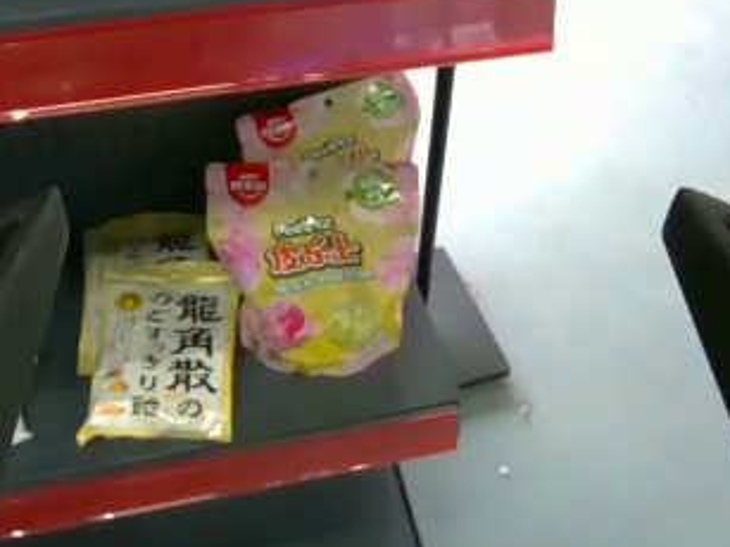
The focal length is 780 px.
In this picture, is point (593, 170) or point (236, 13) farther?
point (593, 170)

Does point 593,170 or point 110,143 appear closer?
point 110,143

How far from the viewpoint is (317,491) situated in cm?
110.2

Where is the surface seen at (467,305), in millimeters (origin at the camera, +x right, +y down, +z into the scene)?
(181, 56, 1421)

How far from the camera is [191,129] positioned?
0.79 meters

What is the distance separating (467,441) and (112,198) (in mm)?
722

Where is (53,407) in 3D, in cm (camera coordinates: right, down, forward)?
(-28.1, 12.1, 69.6)

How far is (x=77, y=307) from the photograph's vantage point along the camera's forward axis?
0.77 m

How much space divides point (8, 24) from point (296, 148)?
339 millimetres

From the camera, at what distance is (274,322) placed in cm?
69.1

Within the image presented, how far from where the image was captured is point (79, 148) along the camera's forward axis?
770 millimetres

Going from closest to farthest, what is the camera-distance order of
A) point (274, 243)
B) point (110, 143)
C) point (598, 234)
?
point (274, 243)
point (110, 143)
point (598, 234)

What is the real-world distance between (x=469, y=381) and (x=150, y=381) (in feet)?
2.46

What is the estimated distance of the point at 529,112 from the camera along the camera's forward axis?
185.2 centimetres

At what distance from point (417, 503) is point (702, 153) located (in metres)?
1.09

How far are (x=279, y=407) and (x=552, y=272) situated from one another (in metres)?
0.95

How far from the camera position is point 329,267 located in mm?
665

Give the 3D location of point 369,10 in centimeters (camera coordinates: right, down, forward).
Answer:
(0.2, -12.7, 37.6)

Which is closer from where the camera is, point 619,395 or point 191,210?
point 191,210

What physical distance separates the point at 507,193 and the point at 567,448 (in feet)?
1.92

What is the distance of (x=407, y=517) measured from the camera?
1.09 meters

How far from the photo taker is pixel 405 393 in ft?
2.42

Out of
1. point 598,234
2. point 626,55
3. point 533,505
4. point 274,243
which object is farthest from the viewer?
point 626,55
